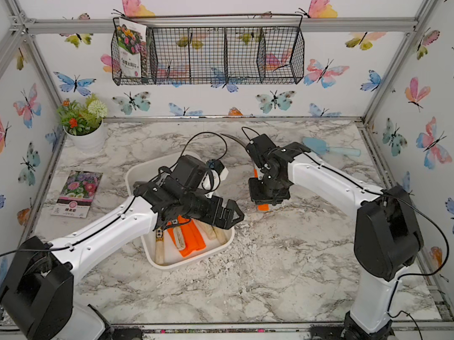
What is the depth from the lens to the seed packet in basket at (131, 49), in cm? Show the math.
True size ≈ 15.9 cm
Edges: (131, 21), (131, 77)
Size in the image = 77 − 21 = 56 px
Focal length ≈ 320 px
Distance from the camera = focal length × true size / size in the image = 320 × 15.9 / 56 = 90.9 cm
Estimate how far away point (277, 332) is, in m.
0.782
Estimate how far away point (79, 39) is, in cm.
101.0
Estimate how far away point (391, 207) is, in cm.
53.9
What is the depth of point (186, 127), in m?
1.218
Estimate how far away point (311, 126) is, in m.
1.213
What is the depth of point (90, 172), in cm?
107.7
